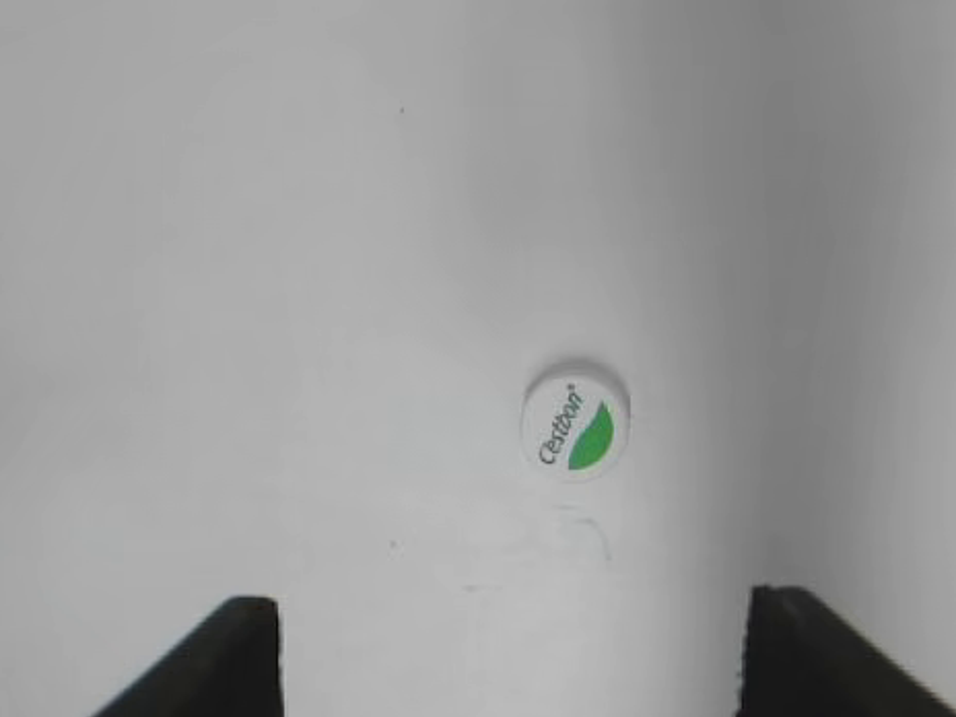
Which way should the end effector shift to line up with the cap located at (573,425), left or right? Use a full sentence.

The lateral correction needed for the cap located at (573,425) is to the right.

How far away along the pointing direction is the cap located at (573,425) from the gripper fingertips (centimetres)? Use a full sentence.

Along the tool axis, the cap located at (573,425) sits beyond the tool tip by 16.1 cm.

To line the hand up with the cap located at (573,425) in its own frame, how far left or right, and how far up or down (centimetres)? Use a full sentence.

Aligning the claw with the cap located at (573,425) in the tool frame takes 2.0 cm to the right and 3.6 cm down.

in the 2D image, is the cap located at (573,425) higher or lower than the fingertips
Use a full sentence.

In the 2D image, the cap located at (573,425) appears higher than the fingertips.

